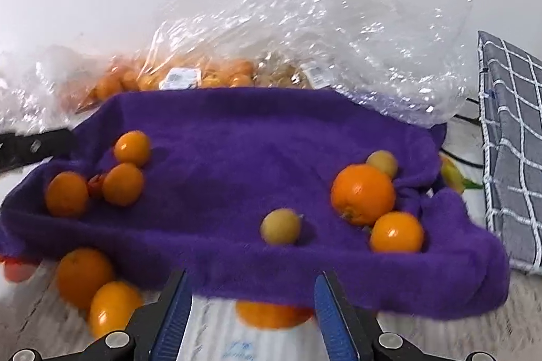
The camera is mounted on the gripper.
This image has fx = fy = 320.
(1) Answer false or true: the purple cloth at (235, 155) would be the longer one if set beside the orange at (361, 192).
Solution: True
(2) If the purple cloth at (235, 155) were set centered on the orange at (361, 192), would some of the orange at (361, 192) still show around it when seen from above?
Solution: No
